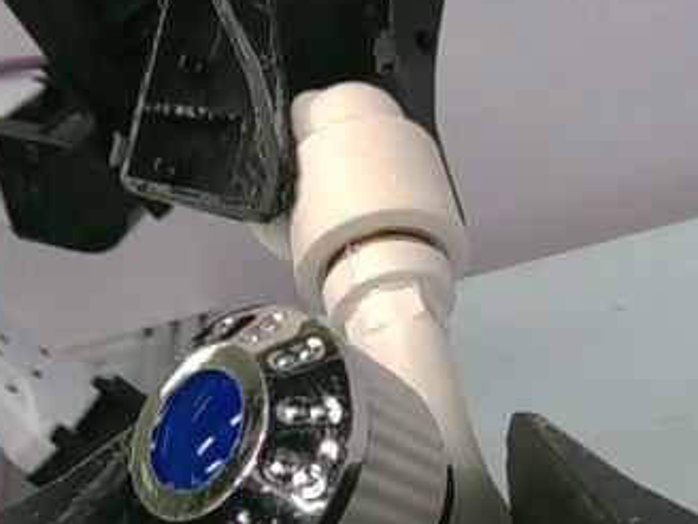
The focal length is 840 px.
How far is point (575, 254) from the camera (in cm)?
79.9
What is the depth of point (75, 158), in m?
0.341
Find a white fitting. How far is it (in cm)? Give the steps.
Location: (371, 169)
Edges: (297, 201), (444, 171)
Span in the image = √((444 − 297)² + (201 − 171)²) = 150 px
Real span ≈ 3.2 cm
Distance from the camera = focal length × real span / span in the image = 840 × 3.2 / 150 = 17.9 cm
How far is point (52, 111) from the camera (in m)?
0.359
